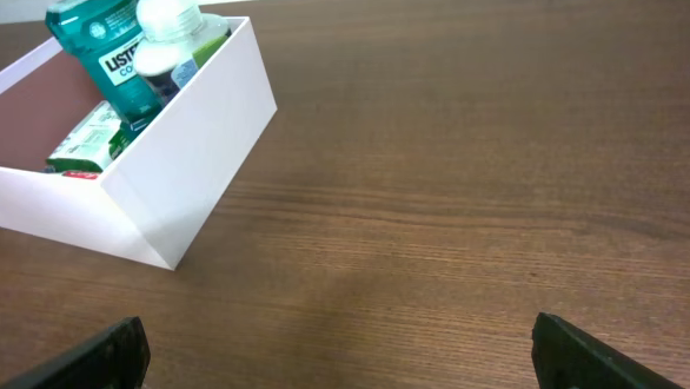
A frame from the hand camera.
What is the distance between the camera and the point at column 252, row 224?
approximately 287 mm
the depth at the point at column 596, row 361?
approximately 73 mm
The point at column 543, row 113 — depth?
approximately 325 mm
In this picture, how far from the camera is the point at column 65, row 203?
approximately 231 mm
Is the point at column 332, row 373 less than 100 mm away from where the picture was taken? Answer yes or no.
no
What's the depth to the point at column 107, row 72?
approximately 299 mm
